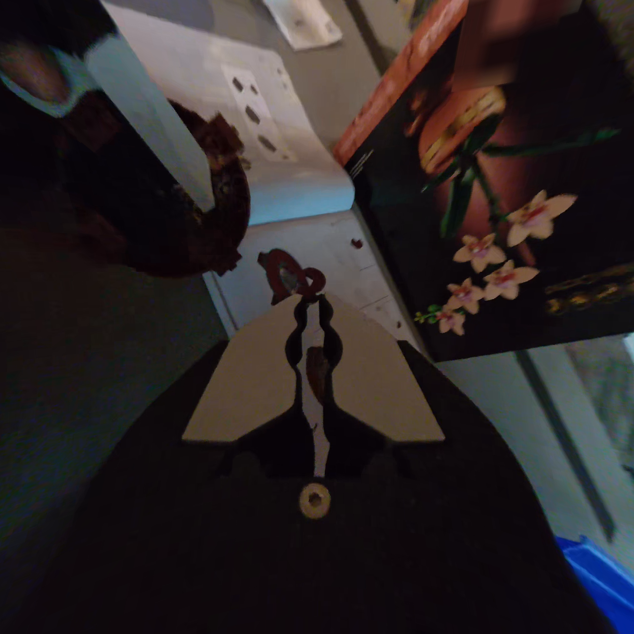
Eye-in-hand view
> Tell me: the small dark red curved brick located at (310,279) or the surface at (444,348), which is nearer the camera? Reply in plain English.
The small dark red curved brick located at (310,279) and the surface at (444,348) differ in depth, and the closer of them is the small dark red curved brick located at (310,279).
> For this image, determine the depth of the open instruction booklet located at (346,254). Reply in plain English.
The distance between the lens and the open instruction booklet located at (346,254) is 26.6 cm.
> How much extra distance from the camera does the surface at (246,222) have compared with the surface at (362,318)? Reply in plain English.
The depth offset of the surface at (246,222) relative to the surface at (362,318) is 3.5 cm.
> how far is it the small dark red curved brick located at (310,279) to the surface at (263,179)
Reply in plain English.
Measured point to point, the small dark red curved brick located at (310,279) and the surface at (263,179) are 9.3 cm apart.
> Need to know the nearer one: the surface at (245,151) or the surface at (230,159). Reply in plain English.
Checking the surface at (245,151) against the surface at (230,159), the one with less depth is the surface at (230,159).
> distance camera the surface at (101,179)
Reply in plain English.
The estimated depth of the surface at (101,179) from the camera is 11.2 cm.
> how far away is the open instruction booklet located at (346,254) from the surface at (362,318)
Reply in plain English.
The surface at (362,318) and the open instruction booklet located at (346,254) are 17.3 cm apart.
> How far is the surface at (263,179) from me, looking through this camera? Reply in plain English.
The surface at (263,179) lies at roughly 22.5 cm from the camera.
